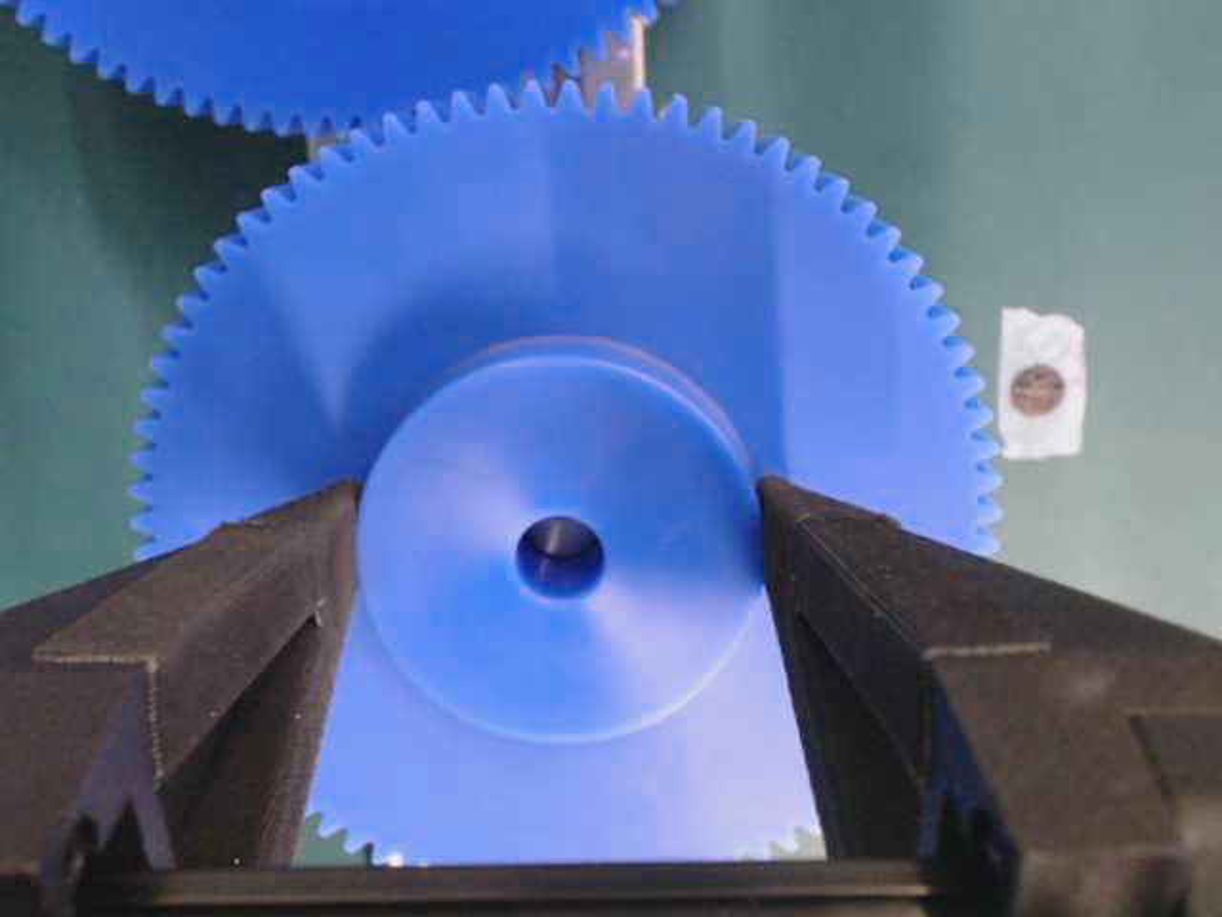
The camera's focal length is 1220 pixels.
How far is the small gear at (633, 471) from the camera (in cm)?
17.2
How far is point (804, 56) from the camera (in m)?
0.24
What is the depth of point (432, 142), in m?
0.16
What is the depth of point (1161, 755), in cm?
8.4
